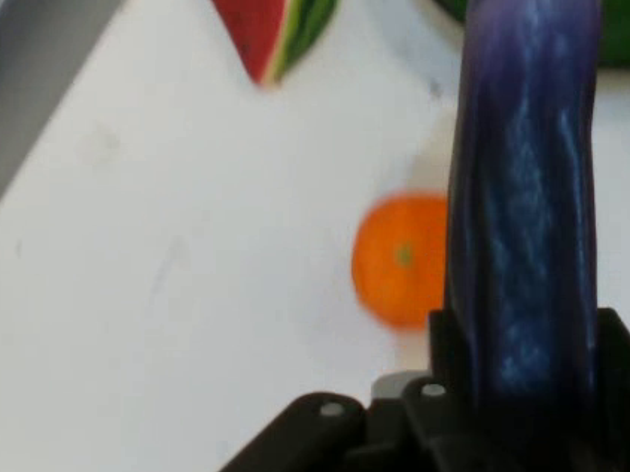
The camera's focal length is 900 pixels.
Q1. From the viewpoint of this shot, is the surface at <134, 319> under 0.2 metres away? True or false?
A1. False.

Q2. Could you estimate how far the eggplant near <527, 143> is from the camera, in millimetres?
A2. 158 millimetres.

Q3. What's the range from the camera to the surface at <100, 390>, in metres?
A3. 0.464 metres.

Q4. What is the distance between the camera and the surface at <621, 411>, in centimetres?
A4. 14.6 centimetres.

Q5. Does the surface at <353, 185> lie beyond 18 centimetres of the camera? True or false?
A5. True.

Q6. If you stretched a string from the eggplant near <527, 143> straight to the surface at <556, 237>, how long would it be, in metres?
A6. 0.017 metres.

